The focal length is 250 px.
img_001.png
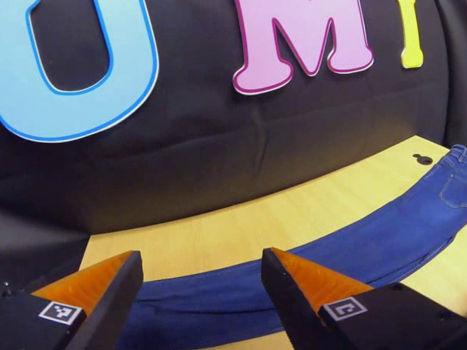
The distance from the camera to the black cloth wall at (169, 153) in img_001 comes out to 42.8 centimeters.
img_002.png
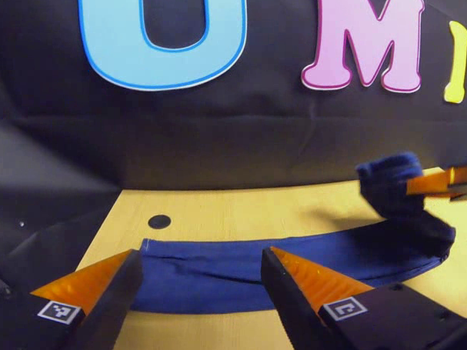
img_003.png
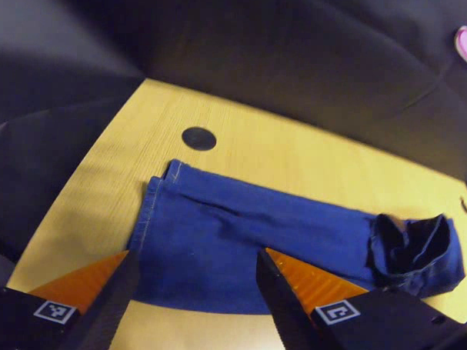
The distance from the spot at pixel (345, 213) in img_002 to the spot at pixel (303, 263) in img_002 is 48.8 centimeters.
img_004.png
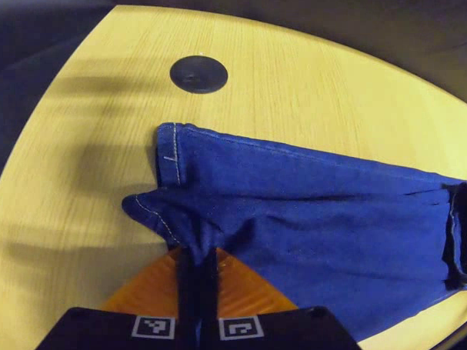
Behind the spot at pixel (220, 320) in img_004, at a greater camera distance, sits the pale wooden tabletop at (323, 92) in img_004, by 16.4 centimeters.
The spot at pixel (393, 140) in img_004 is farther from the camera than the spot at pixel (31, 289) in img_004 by 11.3 centimeters.
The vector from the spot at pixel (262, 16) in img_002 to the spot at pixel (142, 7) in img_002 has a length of 20.4 centimeters.
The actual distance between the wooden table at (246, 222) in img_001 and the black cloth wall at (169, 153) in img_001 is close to 25.4 centimeters.
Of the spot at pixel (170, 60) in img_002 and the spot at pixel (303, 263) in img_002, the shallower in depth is the spot at pixel (303, 263) in img_002.
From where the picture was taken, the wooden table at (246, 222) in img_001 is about 55.3 centimeters away.
